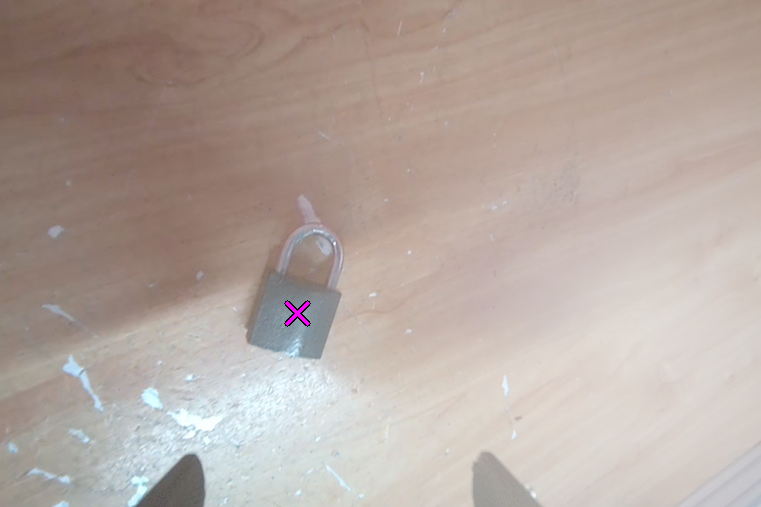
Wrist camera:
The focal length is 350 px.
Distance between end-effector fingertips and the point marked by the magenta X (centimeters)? Approx. 5.9 centimeters
